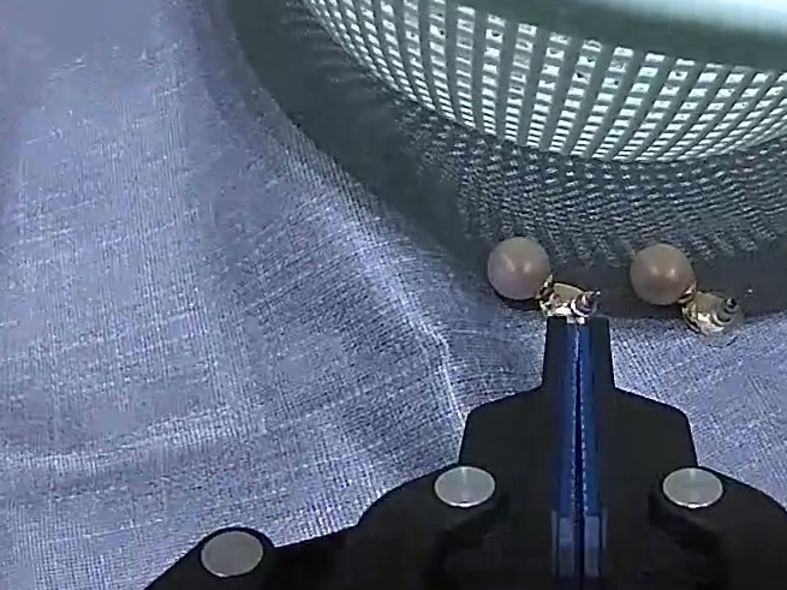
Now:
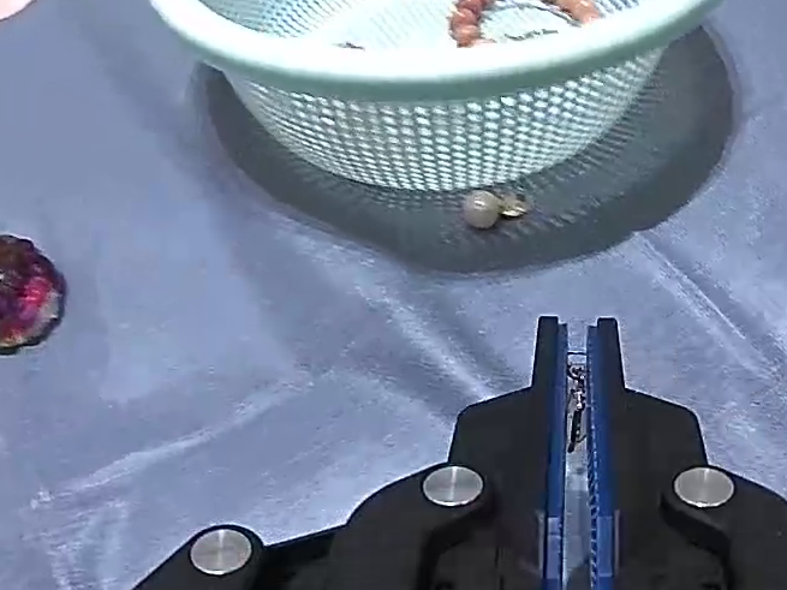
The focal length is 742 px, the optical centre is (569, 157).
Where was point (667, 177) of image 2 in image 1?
out of view
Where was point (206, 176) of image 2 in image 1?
[194, 32]
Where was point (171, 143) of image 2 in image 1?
out of view
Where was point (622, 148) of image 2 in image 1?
out of view
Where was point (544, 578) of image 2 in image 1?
on the gripper
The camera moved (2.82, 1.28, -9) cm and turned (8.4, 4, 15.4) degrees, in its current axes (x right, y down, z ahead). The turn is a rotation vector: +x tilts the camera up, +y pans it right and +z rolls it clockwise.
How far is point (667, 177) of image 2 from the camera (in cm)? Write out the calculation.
Same point in image 1: out of view, so can't triangulate
Estimated depth: about 25.2 cm
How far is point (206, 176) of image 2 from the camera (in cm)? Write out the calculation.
Same point in image 1: (194, 32)
Lens distortion: too large to triangulate
Estimated depth: about 24.4 cm
